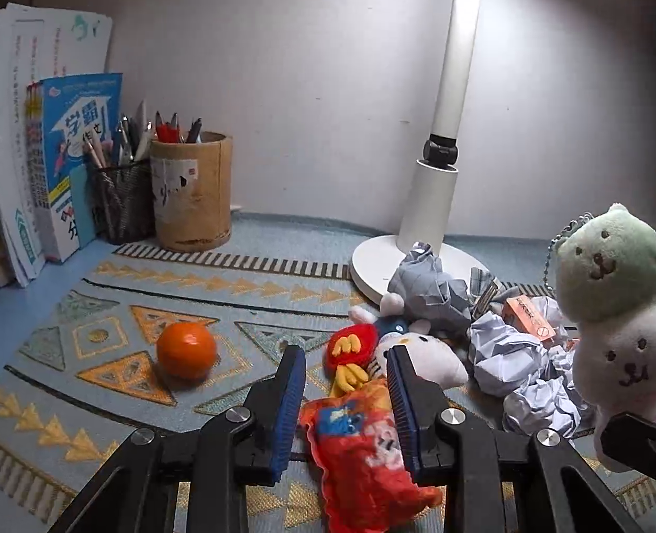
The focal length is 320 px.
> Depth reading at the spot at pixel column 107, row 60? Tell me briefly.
Roughly 29.2 centimetres.
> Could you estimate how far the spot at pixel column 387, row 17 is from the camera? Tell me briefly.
Depth: 28.3 centimetres.
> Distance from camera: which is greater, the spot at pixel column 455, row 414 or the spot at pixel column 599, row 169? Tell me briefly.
The more distant is the spot at pixel column 599, row 169.
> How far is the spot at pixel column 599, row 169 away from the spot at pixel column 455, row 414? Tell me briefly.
Looks like 49.8 centimetres.
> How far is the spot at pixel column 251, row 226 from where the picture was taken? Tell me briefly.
I'd estimate 40.0 centimetres.
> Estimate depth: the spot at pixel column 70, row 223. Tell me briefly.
28.6 centimetres, roughly.
